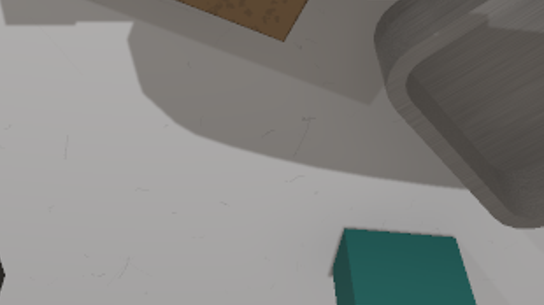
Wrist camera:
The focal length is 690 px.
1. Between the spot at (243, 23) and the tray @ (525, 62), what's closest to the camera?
The spot at (243, 23), I think.
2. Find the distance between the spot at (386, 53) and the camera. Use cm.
The spot at (386, 53) sits about 23cm away.
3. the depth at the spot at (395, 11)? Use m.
It's 0.23m away.
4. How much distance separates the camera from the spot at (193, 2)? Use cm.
Its depth is about 20cm.
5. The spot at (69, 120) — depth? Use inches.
11in from the camera.
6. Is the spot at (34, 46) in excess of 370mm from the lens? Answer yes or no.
No.
